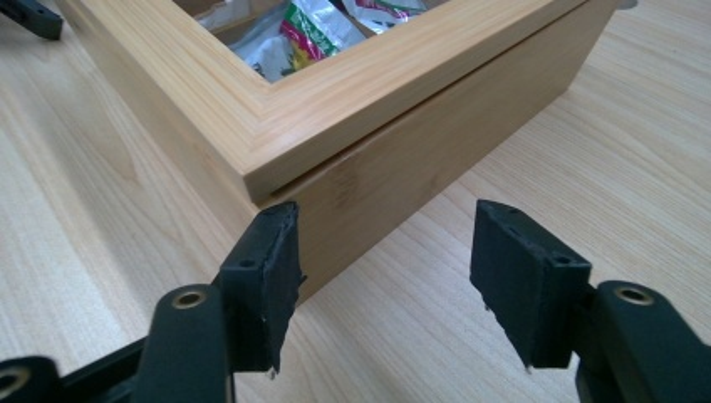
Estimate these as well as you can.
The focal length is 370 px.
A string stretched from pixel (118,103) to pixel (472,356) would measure 248 mm.
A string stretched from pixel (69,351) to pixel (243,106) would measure 130 mm.
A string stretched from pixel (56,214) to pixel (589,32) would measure 295 mm.
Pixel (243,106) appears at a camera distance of 97 mm.
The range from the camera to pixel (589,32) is 196 mm.
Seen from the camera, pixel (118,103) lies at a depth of 230 mm.
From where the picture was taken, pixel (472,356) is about 147 mm away.
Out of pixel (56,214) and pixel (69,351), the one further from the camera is pixel (56,214).
